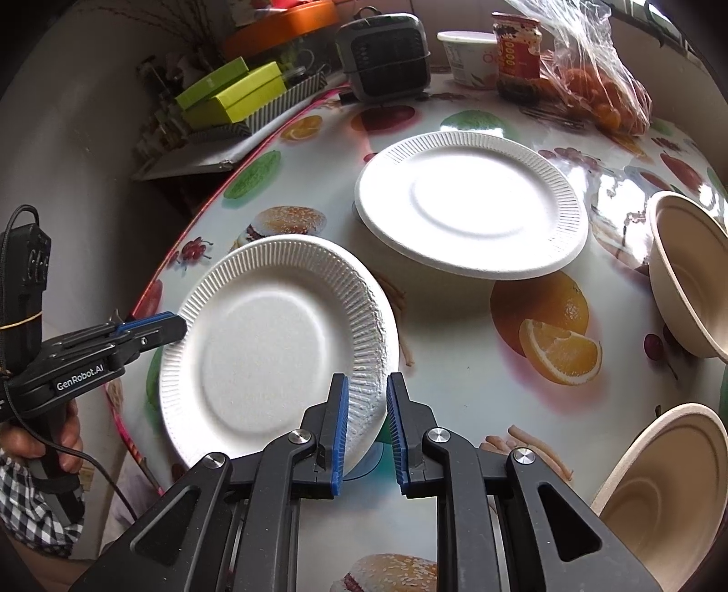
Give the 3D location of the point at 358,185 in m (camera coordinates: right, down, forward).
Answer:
(-0.003, -0.092, 0.193)

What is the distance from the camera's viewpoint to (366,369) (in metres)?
0.14

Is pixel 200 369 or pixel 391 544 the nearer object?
pixel 391 544

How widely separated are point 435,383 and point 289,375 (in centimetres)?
8.3

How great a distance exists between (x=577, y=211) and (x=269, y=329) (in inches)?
9.16

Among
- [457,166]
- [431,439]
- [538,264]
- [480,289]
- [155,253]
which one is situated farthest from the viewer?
[155,253]

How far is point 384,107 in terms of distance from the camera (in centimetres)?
30.9

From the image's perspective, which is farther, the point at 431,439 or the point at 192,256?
the point at 192,256

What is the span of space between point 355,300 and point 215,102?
1.648 ft

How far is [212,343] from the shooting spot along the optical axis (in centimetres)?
18.2

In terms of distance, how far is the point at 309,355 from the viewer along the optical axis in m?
0.16

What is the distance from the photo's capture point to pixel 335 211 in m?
0.22

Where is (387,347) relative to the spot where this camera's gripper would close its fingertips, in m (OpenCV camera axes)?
(0.011, -0.018, 0.010)

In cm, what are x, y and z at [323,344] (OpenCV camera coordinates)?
(-2.3, 2.0, 16.1)

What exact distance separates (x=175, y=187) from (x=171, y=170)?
37.1 centimetres

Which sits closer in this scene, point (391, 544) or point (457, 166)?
point (391, 544)

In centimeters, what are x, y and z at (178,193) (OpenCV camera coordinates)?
(-69.5, -43.6, 82.0)

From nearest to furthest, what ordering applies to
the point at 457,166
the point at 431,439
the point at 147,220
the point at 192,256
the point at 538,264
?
1. the point at 431,439
2. the point at 538,264
3. the point at 457,166
4. the point at 192,256
5. the point at 147,220

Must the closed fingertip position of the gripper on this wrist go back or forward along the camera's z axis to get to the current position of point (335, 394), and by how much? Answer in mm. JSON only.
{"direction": "back", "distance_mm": 25}

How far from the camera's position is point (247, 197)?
10.98 inches

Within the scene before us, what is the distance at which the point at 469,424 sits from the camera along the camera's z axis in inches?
4.94

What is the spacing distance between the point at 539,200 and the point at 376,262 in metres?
0.14

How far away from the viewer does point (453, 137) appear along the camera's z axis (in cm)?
21.5

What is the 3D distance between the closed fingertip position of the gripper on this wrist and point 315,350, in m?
0.04

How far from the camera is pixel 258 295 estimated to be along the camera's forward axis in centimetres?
18.8

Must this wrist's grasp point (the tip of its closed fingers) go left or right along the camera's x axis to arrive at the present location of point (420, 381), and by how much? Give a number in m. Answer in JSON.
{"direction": "right", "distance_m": 0.029}

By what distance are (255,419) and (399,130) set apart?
30.9 centimetres
